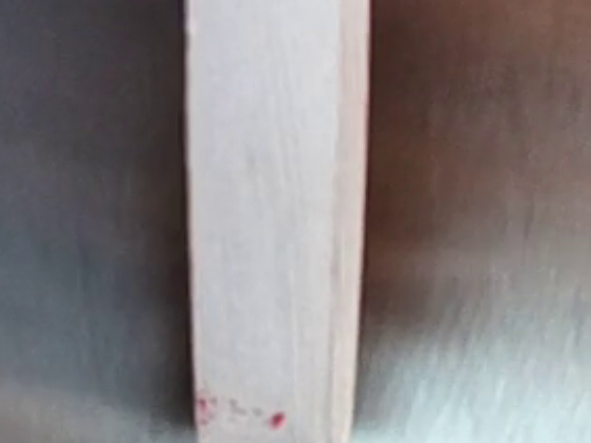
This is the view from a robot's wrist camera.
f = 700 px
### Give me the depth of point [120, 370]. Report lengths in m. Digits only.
0.110

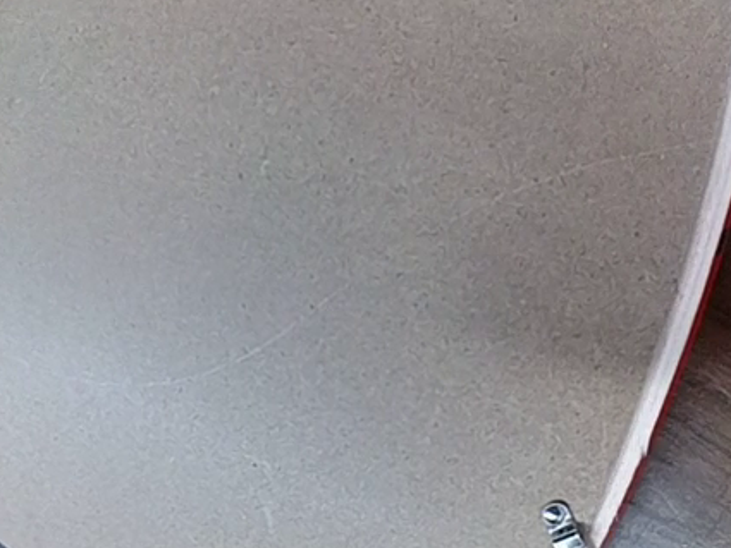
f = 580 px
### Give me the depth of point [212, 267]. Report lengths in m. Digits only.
0.181

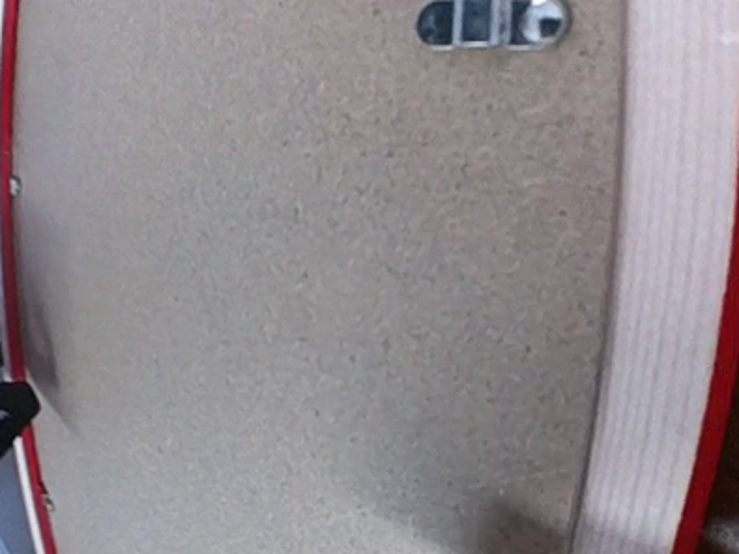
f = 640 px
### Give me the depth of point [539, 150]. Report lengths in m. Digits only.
0.092

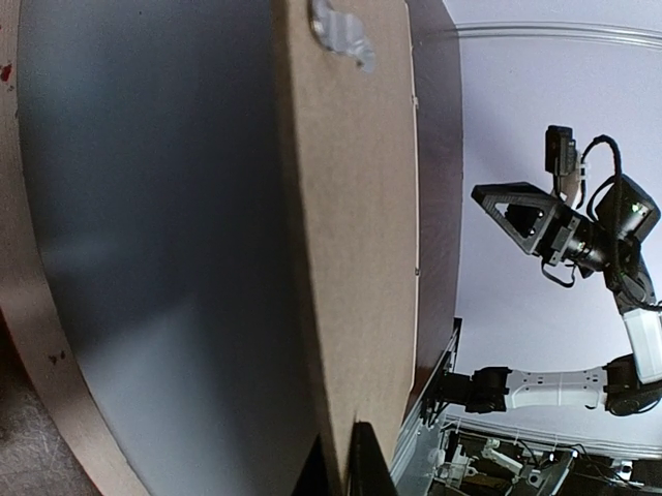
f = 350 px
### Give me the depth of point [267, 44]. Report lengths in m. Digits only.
0.152

